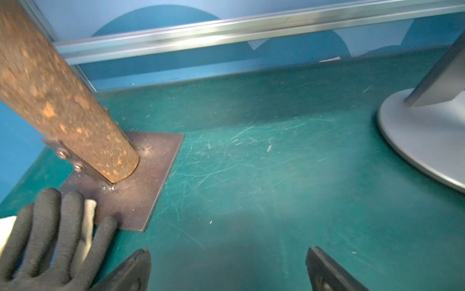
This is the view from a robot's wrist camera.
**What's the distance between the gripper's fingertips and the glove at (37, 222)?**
I'd put it at 190mm.

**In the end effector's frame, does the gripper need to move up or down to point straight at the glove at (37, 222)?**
You'd move down.

